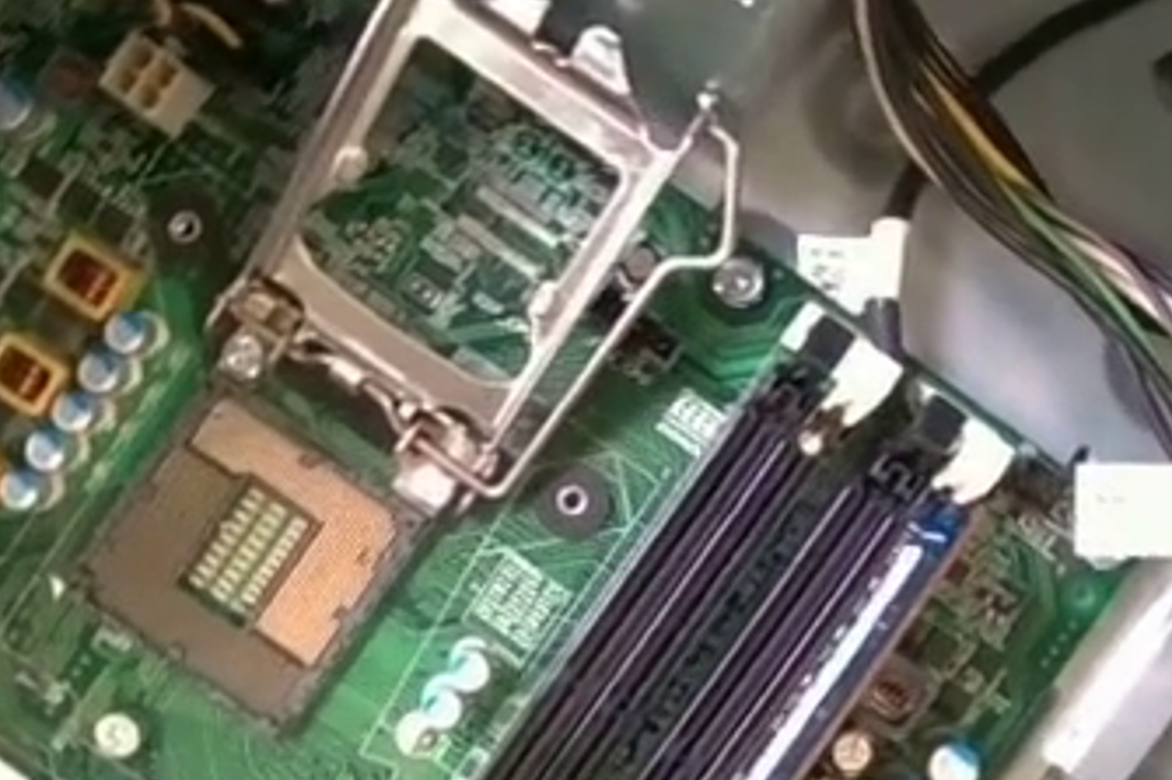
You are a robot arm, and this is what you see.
Query: Would the bare processor socket make it through a 6 cm-wide passage? Yes or no?
Result: yes
Query: Along the viewing direction, how far away is the green motherboard? In cm, please.
Result: approx. 22.3 cm
Query: Work out how far the ram near column 816, row 676 is from the bare processor socket near column 257, row 533. In cm, please.
Result: approx. 9.1 cm
